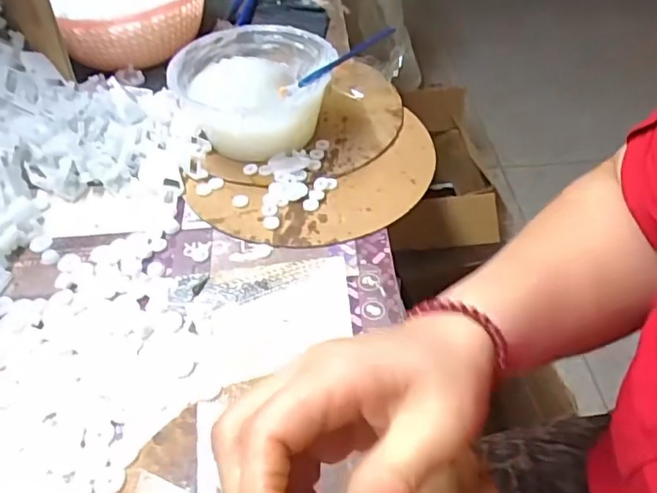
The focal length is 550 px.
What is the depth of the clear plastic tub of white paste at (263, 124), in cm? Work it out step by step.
Endpoints: (166, 79), (329, 79)
Real span ≈ 15.4 cm
Span in pixels = 329 - 166 = 163 px
Depth = focal length · real span / span in pixels = 550 · 15.4 / 163 = 52.0 cm
